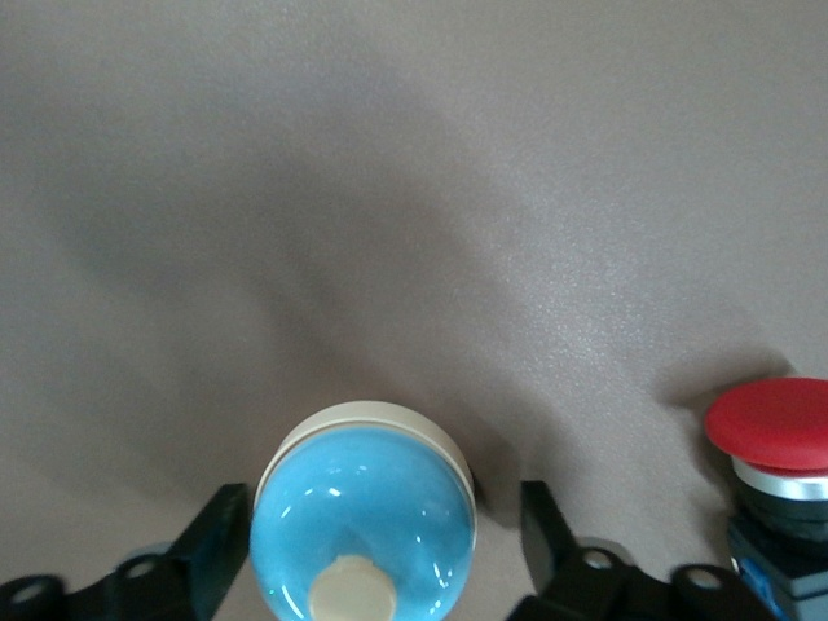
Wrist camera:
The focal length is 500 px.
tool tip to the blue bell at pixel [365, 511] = 5 centimeters
